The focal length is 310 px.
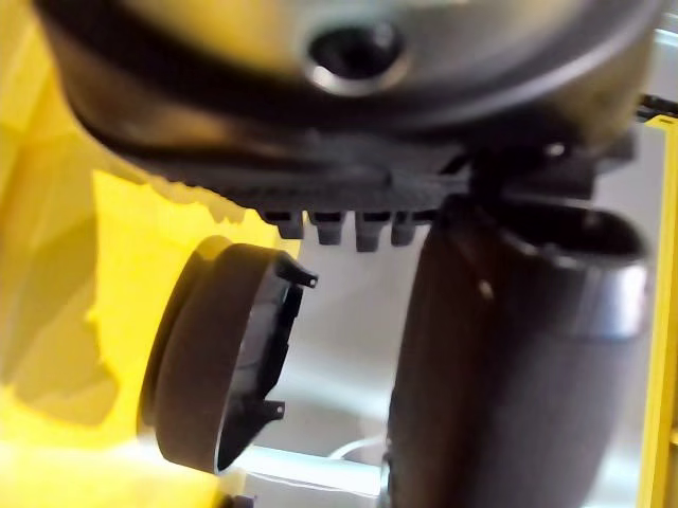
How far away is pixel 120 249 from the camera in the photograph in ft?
0.402

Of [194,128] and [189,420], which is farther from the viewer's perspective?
[189,420]

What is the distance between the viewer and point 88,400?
0.122 m

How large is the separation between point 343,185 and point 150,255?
12.0cm

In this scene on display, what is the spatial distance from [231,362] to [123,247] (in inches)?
2.65

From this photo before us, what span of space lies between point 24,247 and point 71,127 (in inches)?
1.44

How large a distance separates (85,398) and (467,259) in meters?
0.148

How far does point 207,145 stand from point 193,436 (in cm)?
15.3

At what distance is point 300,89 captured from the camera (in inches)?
1.74

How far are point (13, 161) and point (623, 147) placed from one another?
133mm

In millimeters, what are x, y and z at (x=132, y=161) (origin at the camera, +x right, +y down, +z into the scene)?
(-40, -20, 57)

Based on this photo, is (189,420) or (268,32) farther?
(189,420)

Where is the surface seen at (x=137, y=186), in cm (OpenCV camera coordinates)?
(-8.4, -3.3, 12.4)

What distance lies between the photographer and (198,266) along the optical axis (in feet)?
0.604

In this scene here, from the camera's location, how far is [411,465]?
0.062m

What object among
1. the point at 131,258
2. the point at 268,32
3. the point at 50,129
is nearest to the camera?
the point at 268,32

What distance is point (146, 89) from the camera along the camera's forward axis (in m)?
0.044

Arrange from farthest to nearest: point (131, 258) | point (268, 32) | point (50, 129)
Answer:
point (131, 258) → point (50, 129) → point (268, 32)

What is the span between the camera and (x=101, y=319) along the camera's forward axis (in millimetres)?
120

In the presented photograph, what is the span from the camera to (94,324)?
0.118 metres

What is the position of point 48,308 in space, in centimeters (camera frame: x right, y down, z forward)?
(-9.4, 1.1, 9.7)

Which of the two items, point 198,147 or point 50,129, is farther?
point 50,129

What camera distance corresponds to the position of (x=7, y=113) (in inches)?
2.89
